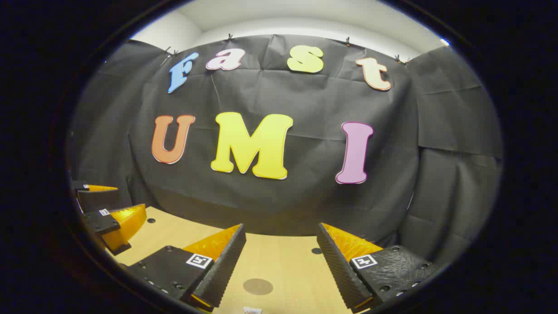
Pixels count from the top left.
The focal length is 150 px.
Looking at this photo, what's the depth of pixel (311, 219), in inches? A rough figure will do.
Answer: 25 inches.
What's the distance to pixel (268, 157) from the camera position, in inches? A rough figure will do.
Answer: 25 inches.
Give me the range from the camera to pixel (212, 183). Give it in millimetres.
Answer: 640 millimetres.
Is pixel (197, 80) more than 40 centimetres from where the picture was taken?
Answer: Yes.
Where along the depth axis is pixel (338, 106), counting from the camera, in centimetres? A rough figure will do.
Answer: 63 centimetres.
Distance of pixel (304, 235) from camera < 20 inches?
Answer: No.
